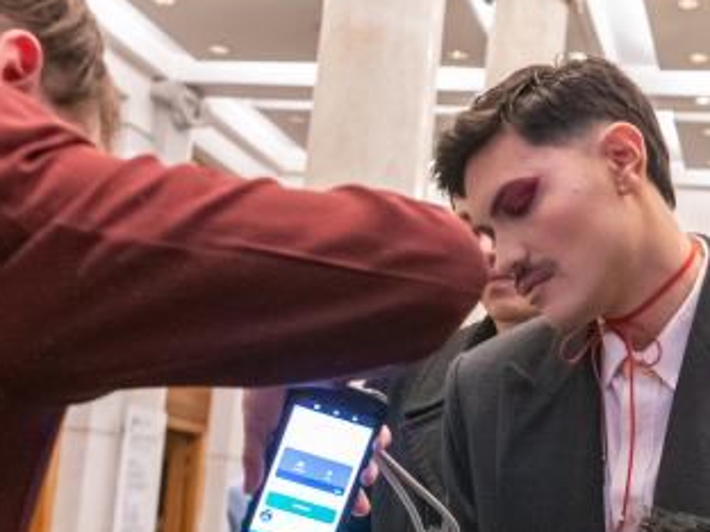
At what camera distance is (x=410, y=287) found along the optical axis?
4.08 ft

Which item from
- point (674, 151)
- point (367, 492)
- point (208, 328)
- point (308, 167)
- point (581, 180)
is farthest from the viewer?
point (674, 151)

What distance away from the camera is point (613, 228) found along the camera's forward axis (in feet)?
5.80

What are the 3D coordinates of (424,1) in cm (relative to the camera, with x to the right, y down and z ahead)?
(31, -117, 652)

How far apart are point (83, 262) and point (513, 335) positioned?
3.00ft

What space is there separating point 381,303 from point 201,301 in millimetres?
148

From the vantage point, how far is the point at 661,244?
6.02ft

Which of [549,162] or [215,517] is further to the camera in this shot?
[215,517]

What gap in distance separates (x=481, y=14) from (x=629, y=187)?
36.0ft

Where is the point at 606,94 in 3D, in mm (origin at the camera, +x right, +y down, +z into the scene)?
(312, -215, 1798)

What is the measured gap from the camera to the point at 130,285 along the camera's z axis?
1.19m

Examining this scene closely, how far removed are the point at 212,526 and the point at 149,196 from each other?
1622 cm

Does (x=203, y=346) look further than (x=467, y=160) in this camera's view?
No

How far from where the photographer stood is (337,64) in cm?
638

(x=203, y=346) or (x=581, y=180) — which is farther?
(x=581, y=180)

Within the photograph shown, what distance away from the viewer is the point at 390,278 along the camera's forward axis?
1.24m

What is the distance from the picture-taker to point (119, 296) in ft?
3.90

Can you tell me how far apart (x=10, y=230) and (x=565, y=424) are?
871mm

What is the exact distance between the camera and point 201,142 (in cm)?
1595

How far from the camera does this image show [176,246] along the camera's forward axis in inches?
47.1

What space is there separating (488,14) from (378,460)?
1081cm

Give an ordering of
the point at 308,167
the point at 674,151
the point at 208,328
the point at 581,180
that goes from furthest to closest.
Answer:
the point at 674,151
the point at 308,167
the point at 581,180
the point at 208,328

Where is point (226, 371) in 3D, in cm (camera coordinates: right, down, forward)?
(-11, 9, 125)
